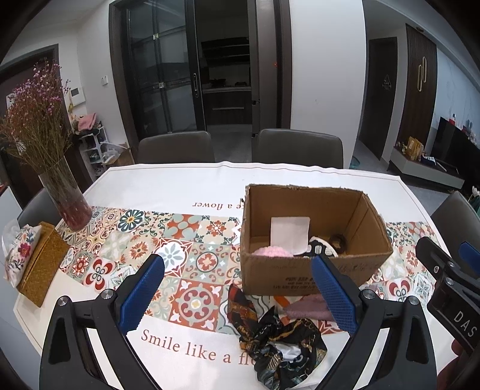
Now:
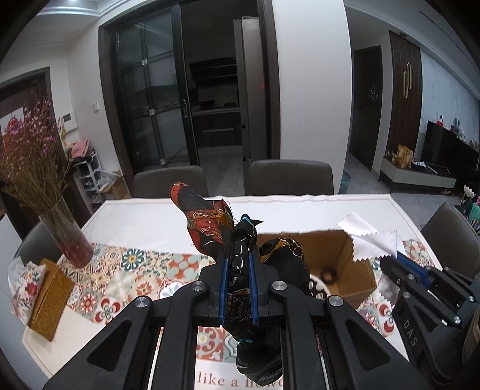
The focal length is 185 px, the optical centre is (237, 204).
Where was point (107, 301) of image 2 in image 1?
[100, 262]
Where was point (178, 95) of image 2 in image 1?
[188, 72]
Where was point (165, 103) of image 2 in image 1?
[175, 80]
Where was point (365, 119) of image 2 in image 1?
[378, 108]
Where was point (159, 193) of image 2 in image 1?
[163, 158]
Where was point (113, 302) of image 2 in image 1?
[106, 263]
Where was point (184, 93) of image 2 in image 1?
[195, 68]
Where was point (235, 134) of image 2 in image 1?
[245, 113]
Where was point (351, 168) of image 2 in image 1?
[360, 155]
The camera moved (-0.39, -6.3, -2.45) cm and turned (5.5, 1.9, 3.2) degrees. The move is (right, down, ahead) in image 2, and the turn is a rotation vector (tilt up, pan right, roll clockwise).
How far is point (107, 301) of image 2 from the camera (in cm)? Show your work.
In image 1: (100, 262)
Lens distortion: too large to triangulate
Estimated depth ≈ 37.3 cm
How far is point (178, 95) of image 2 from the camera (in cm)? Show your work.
In image 1: (188, 72)
Lens distortion: too large to triangulate
Estimated depth ≈ 133.1 cm
